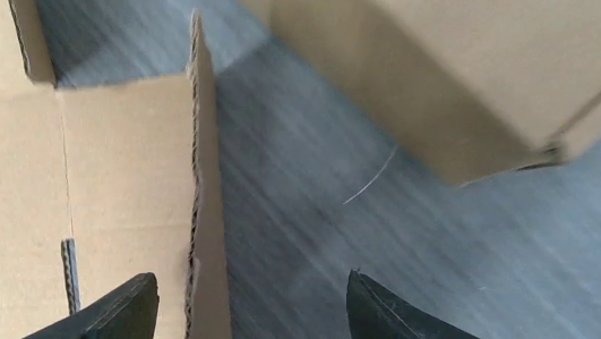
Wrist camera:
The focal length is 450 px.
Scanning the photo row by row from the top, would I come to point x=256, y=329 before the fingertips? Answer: No.
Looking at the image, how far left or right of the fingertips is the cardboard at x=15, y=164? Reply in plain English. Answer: The lateral shift required before the jaws line up with the cardboard at x=15, y=164 is 9.8 cm to the left.
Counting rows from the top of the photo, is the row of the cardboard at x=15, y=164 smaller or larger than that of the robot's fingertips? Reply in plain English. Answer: The row number is smaller for the cardboard at x=15, y=164.
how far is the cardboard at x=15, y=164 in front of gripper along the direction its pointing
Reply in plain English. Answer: Projected onto the approach axis, the distance from the fingertips to the cardboard at x=15, y=164 comes to 5.6 cm.
